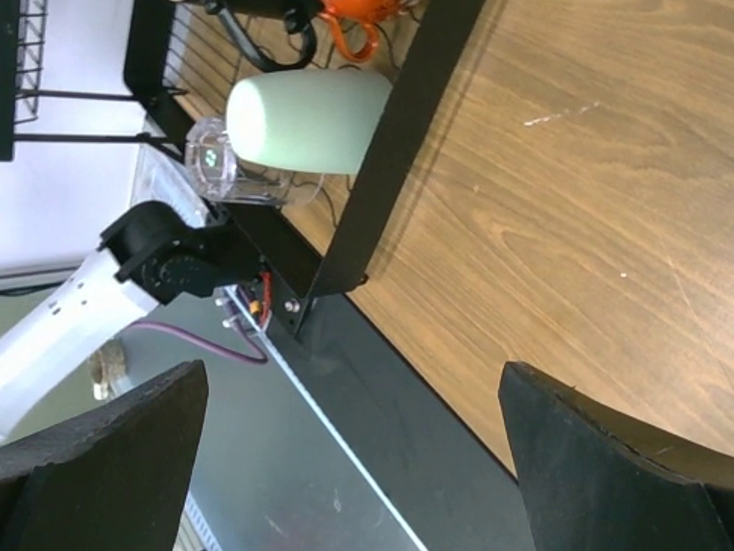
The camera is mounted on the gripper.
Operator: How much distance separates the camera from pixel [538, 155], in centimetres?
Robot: 38 cm.
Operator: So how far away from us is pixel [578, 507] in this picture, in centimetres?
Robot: 10 cm.
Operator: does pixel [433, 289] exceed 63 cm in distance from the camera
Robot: Nope.
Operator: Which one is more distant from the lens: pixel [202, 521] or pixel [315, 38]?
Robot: Pixel [202, 521].
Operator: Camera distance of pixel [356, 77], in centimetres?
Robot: 42 cm.
